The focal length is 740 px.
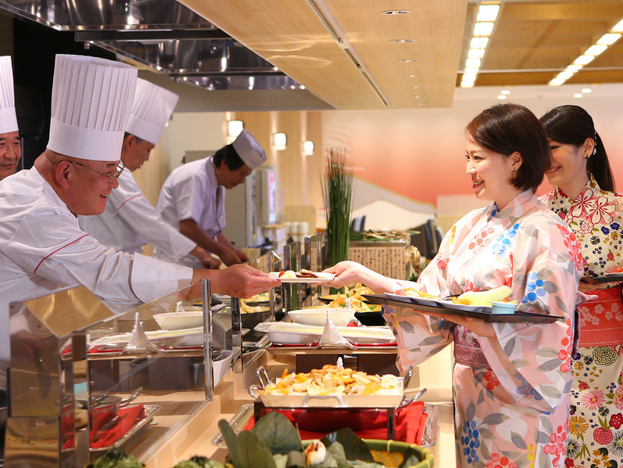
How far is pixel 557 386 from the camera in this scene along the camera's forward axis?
1766 mm

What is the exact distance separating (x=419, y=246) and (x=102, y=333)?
264 inches

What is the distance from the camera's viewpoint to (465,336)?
1.90 metres

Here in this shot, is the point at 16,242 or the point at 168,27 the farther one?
the point at 168,27

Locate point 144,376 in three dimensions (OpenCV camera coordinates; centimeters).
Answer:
(-33, 28, 147)

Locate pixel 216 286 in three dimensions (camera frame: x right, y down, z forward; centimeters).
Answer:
(-25, 14, 196)

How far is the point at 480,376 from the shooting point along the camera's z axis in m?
1.85

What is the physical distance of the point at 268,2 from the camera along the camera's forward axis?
182 cm

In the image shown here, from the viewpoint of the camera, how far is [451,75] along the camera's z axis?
137 inches

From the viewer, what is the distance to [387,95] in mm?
4155

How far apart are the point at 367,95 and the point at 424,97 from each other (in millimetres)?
433

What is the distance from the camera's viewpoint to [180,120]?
21.9ft

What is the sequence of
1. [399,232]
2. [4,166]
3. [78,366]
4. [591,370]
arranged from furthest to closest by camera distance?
[399,232] > [4,166] > [591,370] > [78,366]

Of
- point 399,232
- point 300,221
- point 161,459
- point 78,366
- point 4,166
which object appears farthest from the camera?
point 300,221

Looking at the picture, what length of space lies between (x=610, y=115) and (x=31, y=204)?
1216 centimetres

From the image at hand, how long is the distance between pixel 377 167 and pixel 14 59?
8532 mm

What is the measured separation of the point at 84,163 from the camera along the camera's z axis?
2030 mm

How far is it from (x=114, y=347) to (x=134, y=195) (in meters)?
2.94

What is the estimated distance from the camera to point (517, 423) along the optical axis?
5.87 feet

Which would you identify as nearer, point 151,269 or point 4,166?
point 151,269

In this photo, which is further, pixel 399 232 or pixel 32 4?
pixel 399 232

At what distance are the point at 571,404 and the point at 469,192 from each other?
10582 mm

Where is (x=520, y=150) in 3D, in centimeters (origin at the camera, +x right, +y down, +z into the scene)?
(52, -21, 188)
